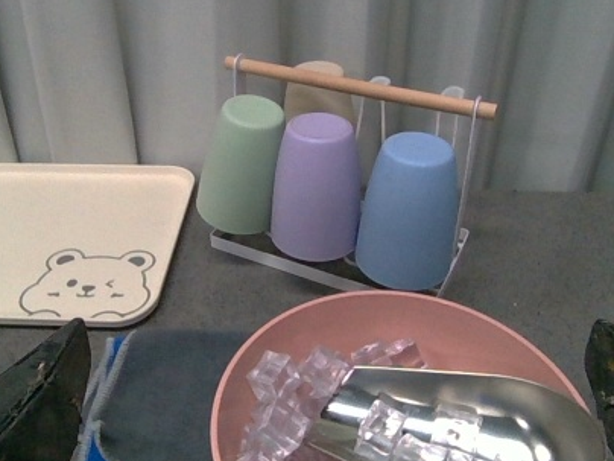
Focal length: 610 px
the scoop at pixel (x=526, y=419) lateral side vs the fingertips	Right
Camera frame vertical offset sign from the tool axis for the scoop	Down
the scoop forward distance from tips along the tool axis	14 cm
